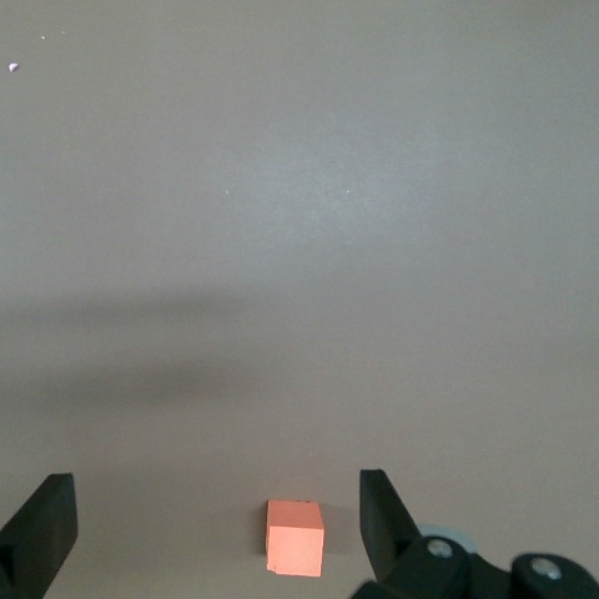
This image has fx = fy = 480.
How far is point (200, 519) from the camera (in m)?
0.60
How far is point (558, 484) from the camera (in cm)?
59.4
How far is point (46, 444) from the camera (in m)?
0.58
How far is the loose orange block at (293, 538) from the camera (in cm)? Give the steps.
Physical span: about 6.6 cm
Edges: (266, 538), (325, 538)
Span in the image = 325 - 266 = 59 px
Distance from the camera = focal length * physical span / span in the image = 480 * 6.6 / 59 = 53.7 cm
